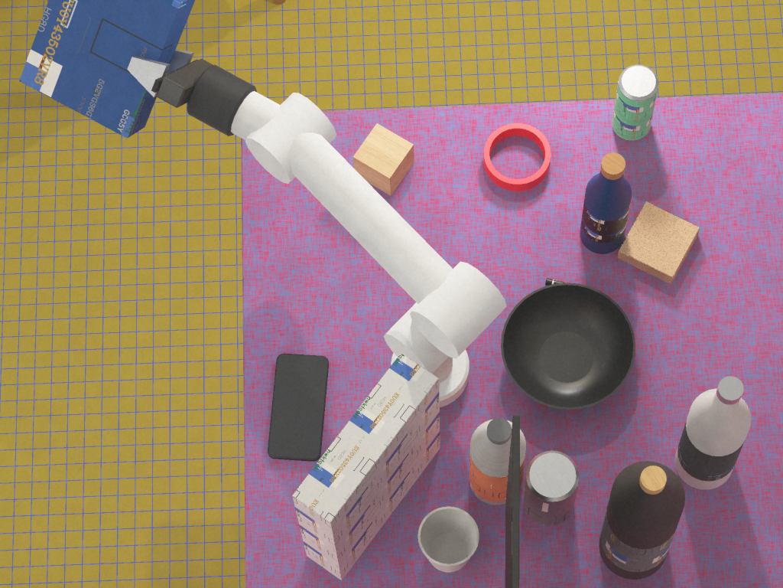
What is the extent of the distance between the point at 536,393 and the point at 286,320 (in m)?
0.350

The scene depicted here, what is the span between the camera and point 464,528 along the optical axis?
287.3 cm

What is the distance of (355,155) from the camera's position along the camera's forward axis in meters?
3.038

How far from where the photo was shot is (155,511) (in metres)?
3.669

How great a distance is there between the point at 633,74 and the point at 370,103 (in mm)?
999

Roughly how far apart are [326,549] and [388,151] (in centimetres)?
57.4

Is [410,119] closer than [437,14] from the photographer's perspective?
Yes

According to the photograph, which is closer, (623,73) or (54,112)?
(623,73)

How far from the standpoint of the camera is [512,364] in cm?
296.0

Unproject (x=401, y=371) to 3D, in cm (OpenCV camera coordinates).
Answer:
(1.2, 9.2, 268.7)

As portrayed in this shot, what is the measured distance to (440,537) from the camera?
2904mm

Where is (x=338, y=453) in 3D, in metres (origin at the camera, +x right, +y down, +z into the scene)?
(-0.062, 0.187, 2.653)

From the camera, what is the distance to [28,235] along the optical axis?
151.46 inches

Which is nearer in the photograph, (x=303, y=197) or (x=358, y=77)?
(x=303, y=197)

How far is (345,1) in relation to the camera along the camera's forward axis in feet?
13.097

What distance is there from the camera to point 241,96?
2819mm

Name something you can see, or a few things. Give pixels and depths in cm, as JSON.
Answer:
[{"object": "bowl", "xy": [568, 346], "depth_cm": 299.2}]

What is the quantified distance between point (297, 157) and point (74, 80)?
318 millimetres
